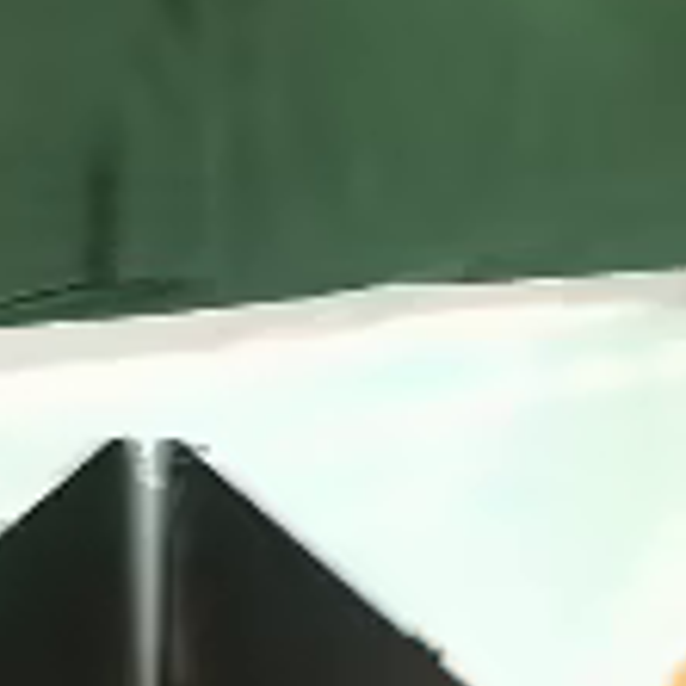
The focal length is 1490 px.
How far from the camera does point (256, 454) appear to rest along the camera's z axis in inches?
14.15

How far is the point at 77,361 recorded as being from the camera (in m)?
0.32

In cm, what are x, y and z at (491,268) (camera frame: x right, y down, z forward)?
(3.9, -2.0, 40.3)

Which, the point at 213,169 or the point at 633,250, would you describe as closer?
the point at 213,169

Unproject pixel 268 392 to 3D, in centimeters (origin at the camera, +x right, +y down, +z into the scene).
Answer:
(-1.8, 1.2, 35.9)

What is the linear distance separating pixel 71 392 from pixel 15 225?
0.04m

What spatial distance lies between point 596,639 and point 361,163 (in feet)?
0.55

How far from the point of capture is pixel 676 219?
450 millimetres

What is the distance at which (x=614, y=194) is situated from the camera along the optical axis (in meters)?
0.43

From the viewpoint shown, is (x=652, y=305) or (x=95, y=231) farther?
(x=652, y=305)

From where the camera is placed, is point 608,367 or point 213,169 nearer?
point 213,169

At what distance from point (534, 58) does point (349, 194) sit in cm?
7.3

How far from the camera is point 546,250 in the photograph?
1.365ft

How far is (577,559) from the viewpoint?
1.445 feet

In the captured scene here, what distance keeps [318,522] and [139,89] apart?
0.12 metres

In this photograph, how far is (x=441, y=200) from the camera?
38.8 cm

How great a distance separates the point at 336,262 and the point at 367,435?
4.6 cm

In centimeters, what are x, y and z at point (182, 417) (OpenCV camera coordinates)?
(-3.7, 1.7, 34.3)

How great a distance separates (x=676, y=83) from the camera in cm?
44.3

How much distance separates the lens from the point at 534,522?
16.78 inches

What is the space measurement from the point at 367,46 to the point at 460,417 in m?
0.10
